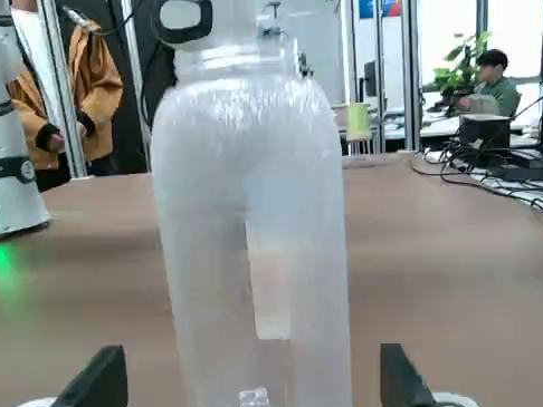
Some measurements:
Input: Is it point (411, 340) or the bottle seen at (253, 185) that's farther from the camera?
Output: Point (411, 340)
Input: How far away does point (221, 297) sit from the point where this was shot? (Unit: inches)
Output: 7.4 inches
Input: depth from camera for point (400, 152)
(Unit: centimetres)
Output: 143.2 centimetres
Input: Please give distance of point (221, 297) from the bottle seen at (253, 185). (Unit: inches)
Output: 2.1 inches
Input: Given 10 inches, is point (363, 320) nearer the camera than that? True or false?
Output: False
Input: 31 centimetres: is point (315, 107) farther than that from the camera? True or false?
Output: False
